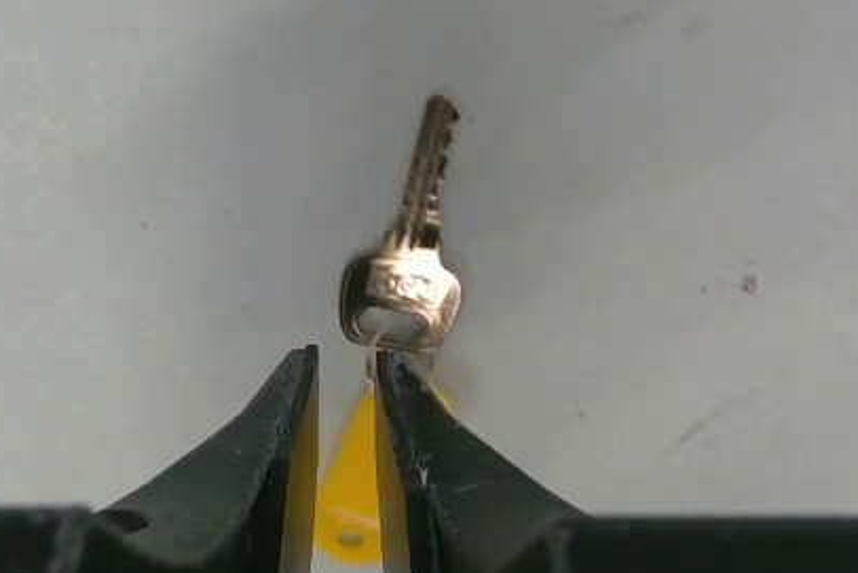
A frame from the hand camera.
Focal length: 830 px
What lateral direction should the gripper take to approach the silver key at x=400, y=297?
right
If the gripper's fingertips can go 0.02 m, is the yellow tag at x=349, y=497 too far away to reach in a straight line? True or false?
true
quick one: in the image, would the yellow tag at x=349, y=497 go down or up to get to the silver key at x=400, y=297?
up
